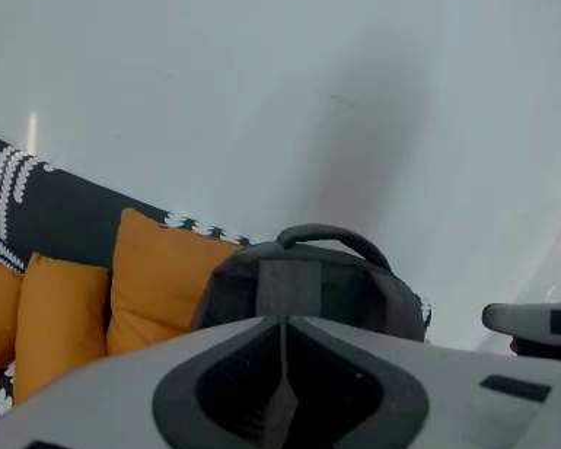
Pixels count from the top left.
Give the depth of the spot at pixel (426, 140) relative to the camera. Use inches.
17.5 inches
From this vantage point, how far off is the spot at pixel (370, 251), in inches?
10.0 inches
how much further back is the spot at pixel (105, 187) compared to the spot at pixel (131, 341)
Use inches.
4.6 inches
Estimate the distance that separates the spot at pixel (429, 129) and the spot at pixel (99, 139). Use inches.
31.1 inches
Work out how far the spot at pixel (99, 139) is from the camera's viewpoint. Use inches.
16.6 inches
What's the range from the camera to the spot at pixel (474, 140), in inches?
17.3 inches
Camera distance of the spot at pixel (429, 129), in inches?
17.0 inches
